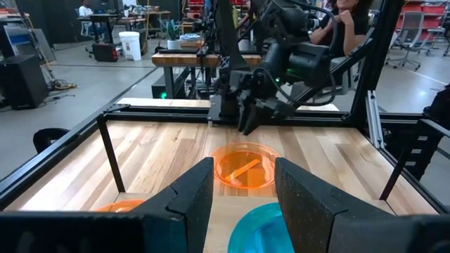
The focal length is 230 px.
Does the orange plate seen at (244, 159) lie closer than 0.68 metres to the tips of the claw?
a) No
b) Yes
b) Yes
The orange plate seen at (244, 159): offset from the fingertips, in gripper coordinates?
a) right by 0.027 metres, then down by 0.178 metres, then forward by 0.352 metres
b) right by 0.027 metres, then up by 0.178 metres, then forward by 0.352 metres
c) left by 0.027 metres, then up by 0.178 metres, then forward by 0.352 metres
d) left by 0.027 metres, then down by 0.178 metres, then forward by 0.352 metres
a) right by 0.027 metres, then down by 0.178 metres, then forward by 0.352 metres
